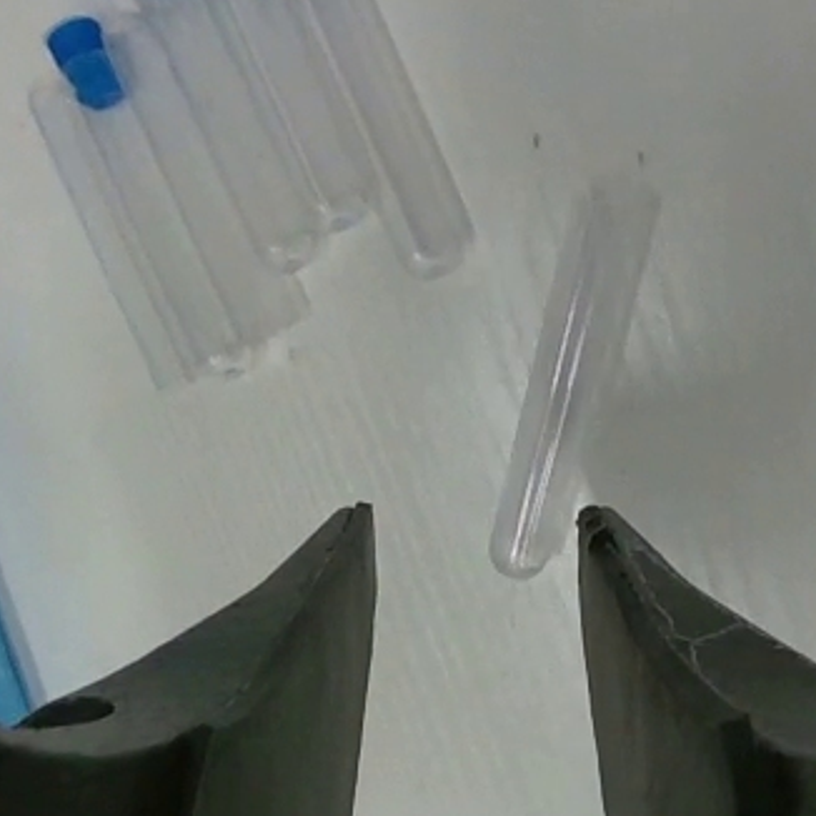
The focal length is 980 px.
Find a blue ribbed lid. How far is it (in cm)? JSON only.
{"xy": [78, 51], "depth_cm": 20.9}
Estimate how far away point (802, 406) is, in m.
0.175
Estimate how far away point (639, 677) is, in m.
0.092
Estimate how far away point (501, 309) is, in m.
0.193
